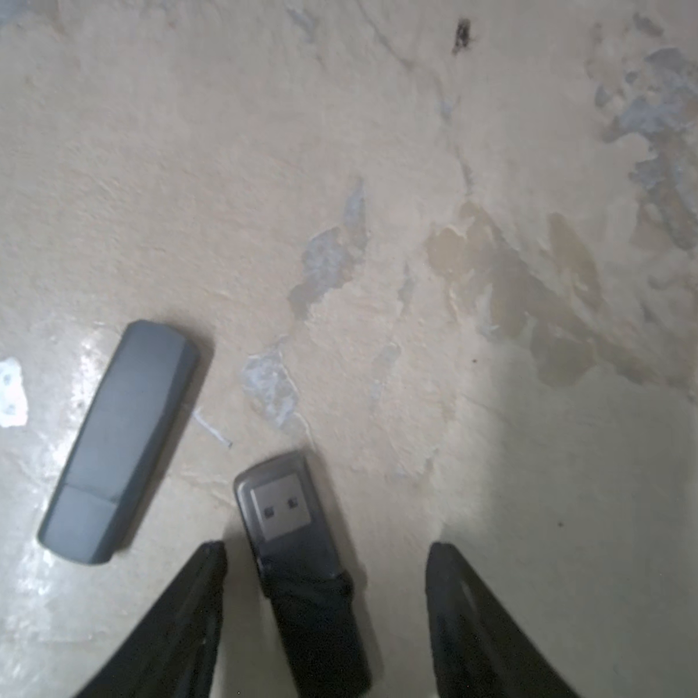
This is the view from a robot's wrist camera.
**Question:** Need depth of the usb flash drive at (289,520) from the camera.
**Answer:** 9.6 cm.

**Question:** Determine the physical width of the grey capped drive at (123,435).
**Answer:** 2.0 cm.

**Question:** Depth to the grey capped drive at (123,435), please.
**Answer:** 9.6 cm.

